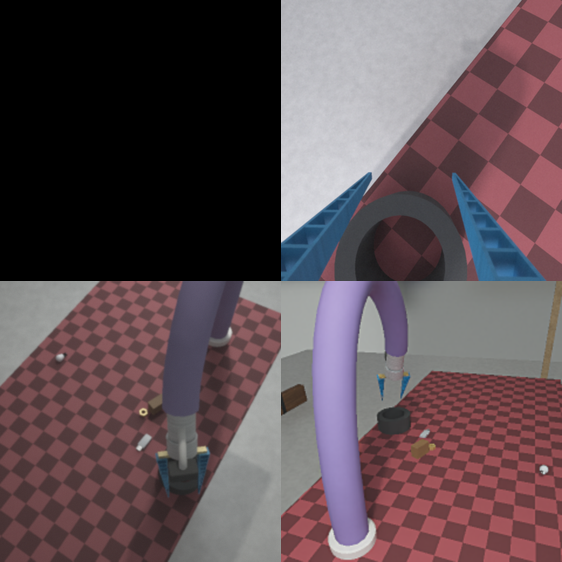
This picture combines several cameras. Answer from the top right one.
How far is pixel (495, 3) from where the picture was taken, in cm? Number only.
138.7

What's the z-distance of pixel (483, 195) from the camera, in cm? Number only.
19.7

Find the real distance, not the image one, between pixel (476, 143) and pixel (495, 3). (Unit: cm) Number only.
170.0

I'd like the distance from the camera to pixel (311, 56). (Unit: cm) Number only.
138.0

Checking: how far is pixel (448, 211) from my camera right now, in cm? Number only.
19.5

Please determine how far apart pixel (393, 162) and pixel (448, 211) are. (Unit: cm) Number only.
8.6

